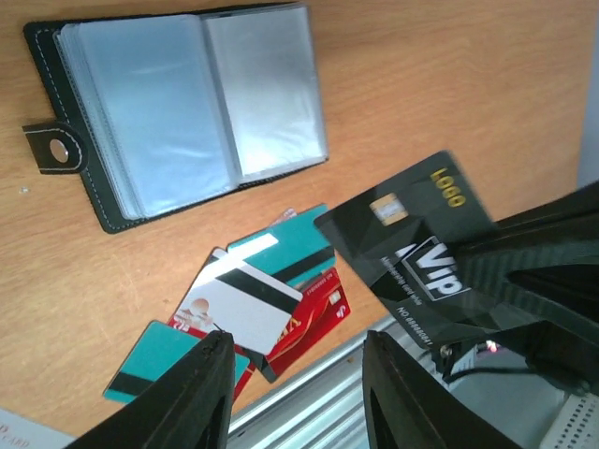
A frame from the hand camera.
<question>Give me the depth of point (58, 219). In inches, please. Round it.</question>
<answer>7 inches</answer>
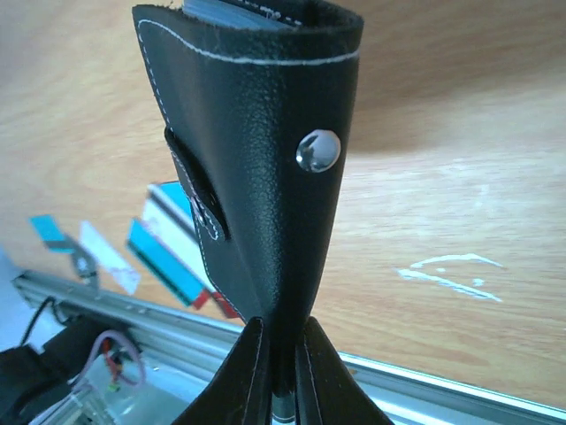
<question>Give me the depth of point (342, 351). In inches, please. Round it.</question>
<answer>9 inches</answer>
